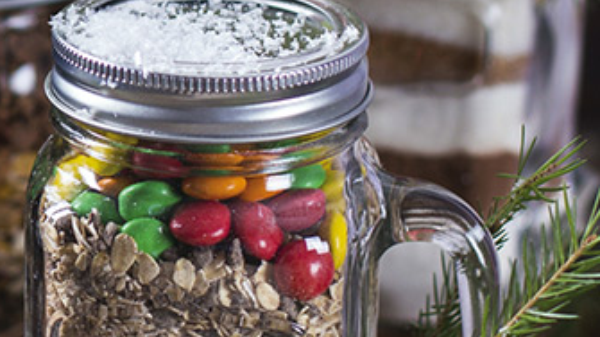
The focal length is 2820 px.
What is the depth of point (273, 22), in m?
0.64
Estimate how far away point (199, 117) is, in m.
0.61
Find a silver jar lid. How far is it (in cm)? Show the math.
Location: (208, 63)
Opposite edges: (54, 60), (366, 63)
Size in the image = √((366 − 54)² + (63 − 60)²) = 312 px
Real size ≈ 6.9 cm
Distance from the camera = focal length × real size / size in the image = 2820 × 6.9 / 312 = 62.4 cm
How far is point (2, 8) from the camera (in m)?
0.79
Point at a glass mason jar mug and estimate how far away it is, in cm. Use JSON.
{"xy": [208, 287], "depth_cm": 62.0}
